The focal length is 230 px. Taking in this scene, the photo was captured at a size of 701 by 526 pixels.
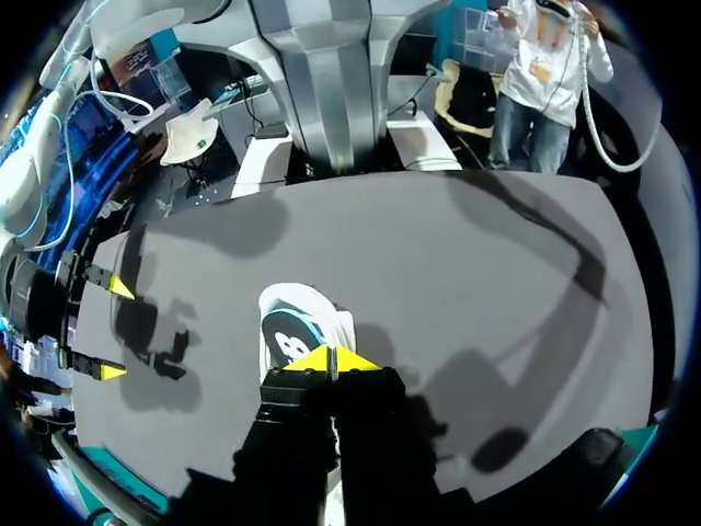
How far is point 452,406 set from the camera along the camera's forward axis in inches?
8.43

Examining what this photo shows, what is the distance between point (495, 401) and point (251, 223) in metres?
0.462

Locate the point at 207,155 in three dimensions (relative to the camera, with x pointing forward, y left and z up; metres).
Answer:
(1.833, 1.339, 1.059)

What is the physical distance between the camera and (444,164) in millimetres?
692

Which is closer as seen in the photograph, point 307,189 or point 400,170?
point 307,189

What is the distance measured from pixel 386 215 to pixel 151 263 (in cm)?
48.8

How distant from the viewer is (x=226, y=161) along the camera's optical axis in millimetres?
1764

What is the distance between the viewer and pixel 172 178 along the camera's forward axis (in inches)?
73.66

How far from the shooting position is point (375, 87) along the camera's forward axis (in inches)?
20.65

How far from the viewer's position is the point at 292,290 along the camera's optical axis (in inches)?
6.96

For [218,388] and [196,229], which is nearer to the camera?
[218,388]

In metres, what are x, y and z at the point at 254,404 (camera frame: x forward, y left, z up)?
(0.242, 0.114, -0.183)

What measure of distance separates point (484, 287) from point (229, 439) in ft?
1.344

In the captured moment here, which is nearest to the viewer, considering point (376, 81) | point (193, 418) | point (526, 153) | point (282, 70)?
point (193, 418)

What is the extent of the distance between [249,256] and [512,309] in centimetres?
40.1

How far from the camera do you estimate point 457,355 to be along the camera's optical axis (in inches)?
9.55

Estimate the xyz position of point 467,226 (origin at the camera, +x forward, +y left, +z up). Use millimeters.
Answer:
(324, -194, 56)

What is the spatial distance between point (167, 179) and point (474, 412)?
2.904 m

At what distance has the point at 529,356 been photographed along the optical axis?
21.9 cm

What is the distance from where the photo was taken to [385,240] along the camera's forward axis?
0.331 metres

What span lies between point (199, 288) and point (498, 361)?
0.457 metres

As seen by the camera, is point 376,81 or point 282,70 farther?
point 376,81

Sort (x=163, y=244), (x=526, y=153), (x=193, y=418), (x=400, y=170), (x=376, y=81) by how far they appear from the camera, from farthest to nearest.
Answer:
(x=526, y=153)
(x=400, y=170)
(x=376, y=81)
(x=163, y=244)
(x=193, y=418)
